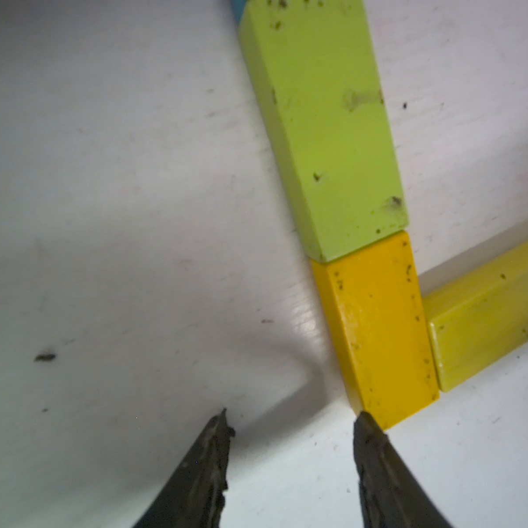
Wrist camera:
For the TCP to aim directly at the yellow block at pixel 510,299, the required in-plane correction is 8 centimetres to the right and 3 centimetres up.
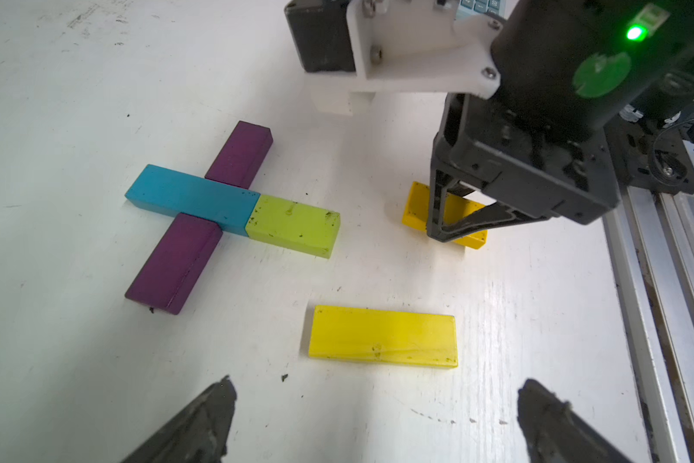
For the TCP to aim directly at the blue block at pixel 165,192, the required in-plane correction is 15 centimetres to the left and 2 centimetres up.
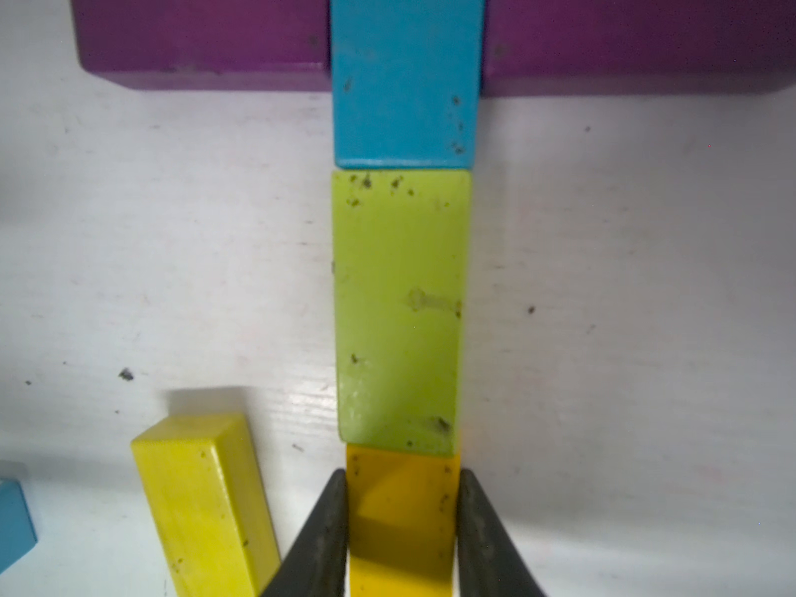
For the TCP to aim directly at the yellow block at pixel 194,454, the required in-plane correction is 6 centimetres to the left and 1 centimetre up.
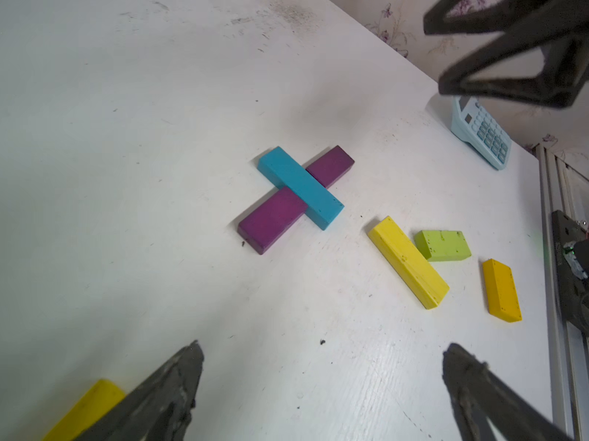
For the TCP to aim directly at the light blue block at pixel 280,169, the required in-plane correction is 4 centimetres to the left and 2 centimetres up.
